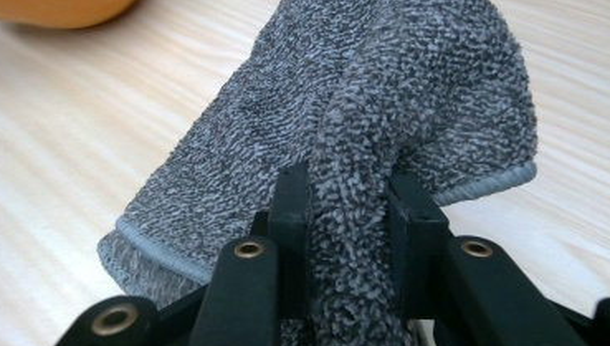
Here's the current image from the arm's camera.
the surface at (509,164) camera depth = 92 mm
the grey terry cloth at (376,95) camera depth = 88 mm
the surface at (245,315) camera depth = 53 mm
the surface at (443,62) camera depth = 89 mm
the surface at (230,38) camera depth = 257 mm
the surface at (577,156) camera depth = 190 mm
